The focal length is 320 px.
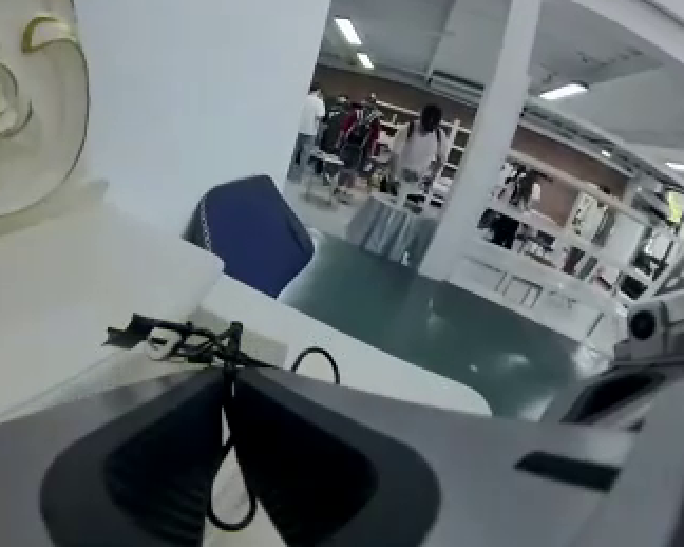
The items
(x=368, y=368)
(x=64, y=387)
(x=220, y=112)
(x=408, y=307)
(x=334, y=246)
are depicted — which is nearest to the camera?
(x=64, y=387)

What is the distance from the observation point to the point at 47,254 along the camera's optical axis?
0.144m

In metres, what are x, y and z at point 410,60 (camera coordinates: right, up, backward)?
(1.004, 2.515, -3.540)

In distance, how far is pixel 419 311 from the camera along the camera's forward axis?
234.2cm

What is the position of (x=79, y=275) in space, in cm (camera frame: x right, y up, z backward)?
(-15.1, -0.7, -14.6)

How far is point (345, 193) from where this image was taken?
4011mm

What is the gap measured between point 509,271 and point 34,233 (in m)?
3.341

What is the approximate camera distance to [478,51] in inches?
131.89

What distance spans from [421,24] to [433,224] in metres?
2.527

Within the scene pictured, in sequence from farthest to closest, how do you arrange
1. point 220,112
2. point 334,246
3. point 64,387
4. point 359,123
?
point 359,123, point 334,246, point 220,112, point 64,387

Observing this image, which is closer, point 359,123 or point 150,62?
point 150,62

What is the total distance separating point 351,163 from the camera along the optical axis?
3.954 metres

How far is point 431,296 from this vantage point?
102.92 inches

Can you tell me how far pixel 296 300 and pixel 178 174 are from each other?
1583 mm

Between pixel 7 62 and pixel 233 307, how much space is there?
296mm

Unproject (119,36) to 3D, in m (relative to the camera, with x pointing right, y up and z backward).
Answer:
(-0.179, 0.206, -0.179)

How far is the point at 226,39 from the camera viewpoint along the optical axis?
33.6 centimetres

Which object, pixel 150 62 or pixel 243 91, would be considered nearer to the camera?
pixel 150 62

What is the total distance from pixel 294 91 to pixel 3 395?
0.756 meters

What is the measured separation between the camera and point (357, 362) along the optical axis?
341 millimetres

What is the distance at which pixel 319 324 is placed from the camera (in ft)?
1.205

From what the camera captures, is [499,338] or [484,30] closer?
[499,338]

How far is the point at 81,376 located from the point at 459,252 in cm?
284.4
